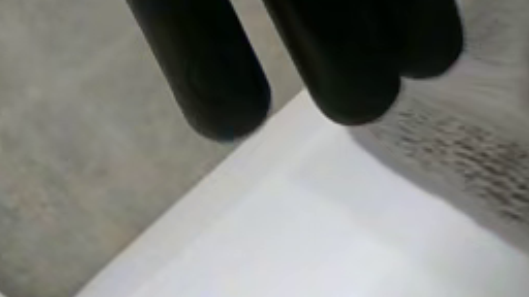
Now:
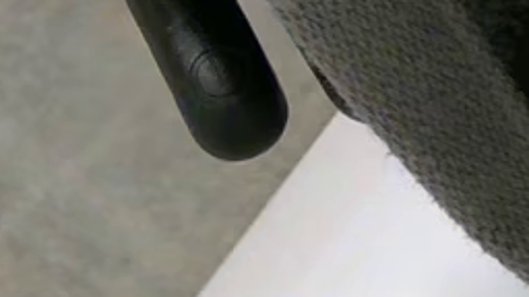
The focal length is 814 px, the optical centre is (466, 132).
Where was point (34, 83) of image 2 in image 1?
out of view
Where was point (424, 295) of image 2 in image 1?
[313, 225]
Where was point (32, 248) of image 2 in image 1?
[21, 144]
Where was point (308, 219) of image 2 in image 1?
[262, 161]
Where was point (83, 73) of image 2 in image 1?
out of view
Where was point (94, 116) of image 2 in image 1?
[97, 37]
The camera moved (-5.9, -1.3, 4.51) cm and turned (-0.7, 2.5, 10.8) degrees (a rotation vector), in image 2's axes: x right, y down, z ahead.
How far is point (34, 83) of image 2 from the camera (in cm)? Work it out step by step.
In image 1: out of view, so can't triangulate
Depth by eye ~ 53.0 cm
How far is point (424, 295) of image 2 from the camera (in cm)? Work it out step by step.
In image 1: (313, 225)
Lens distortion: small
Without the rotation = (313, 225) rotated by (0.7, -2.5, -10.8) degrees = (296, 246)
Parallax in x = 296 - 424 = -128 px
Pixels from centre = 296 - 466 = -170 px
Depth = (focal length * move right - pixels from centre * move ahead) / parallax = (814 * (-5.9) - (-170) * 4.51) / (-128) = (-4802.6 - (-766.7)) / (-128) = -4035.9 / (-128) = 31.5 cm
